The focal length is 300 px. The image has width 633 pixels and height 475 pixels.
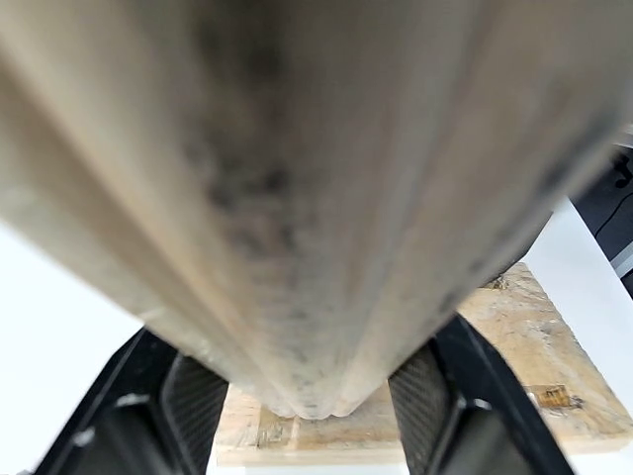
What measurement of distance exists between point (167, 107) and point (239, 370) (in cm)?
5.7

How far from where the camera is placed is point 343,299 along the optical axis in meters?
0.05

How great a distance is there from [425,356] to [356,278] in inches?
1.17

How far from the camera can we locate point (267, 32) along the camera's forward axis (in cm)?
2.8

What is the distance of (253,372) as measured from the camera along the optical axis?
0.07m

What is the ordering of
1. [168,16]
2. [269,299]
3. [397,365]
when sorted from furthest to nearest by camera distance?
1. [397,365]
2. [269,299]
3. [168,16]

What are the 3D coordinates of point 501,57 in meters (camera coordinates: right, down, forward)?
(0.018, -0.020, 0.030)

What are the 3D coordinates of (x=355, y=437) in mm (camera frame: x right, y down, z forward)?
(13, 65, 106)

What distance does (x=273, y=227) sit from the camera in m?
0.04

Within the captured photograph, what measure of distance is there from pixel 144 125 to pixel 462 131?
3.6 centimetres

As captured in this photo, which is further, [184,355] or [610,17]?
[184,355]

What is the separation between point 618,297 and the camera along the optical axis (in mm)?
287

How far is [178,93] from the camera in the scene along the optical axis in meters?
0.03

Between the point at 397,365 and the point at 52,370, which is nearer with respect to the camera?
the point at 397,365

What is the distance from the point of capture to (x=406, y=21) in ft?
0.09

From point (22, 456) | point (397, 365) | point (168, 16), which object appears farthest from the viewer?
point (22, 456)

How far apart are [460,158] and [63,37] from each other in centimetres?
4.4

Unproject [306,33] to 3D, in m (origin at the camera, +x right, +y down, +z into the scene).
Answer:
(-0.001, -0.020, 0.028)

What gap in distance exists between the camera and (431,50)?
29 millimetres

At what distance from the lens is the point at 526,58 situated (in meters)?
0.03

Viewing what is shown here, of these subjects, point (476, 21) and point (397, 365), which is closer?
point (476, 21)
